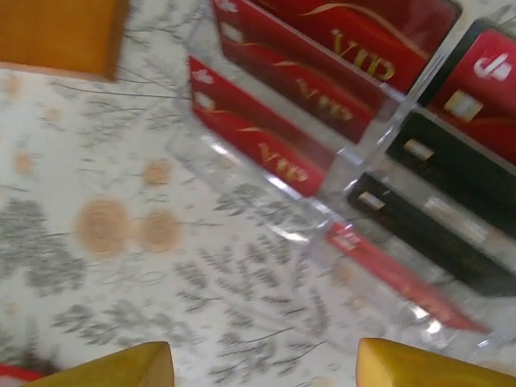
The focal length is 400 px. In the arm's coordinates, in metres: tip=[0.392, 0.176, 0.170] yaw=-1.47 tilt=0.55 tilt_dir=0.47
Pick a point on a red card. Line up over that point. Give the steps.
Red card: pixel (506, 94)
Going straight down, the gripper lands at: (315, 281)
Gap right in the picture ≈ 0.074 m
Gap up in the picture ≈ 0.075 m
Picture right, in the arm's axes = (cos(yaw), sin(yaw)) = (cos(-1.47), sin(-1.47)) = (0.101, -0.995)
Picture up, in the arm's axes = (-sin(yaw), cos(yaw)) = (0.995, 0.101)
Move = gap right * picture right + gap up * picture up = 0.074 * (0.101, -0.995) + 0.075 * (0.995, 0.101) = (0.082, -0.066) m
Target = tip + move = (0.392, 0.176) + (0.082, -0.066) = (0.474, 0.110) m
Distance to move = sqrt(0.082^2 + (-0.066)^2) = 0.105 m
Lined up already (within 0.02 m)? 0.105 >= 0.02, so no
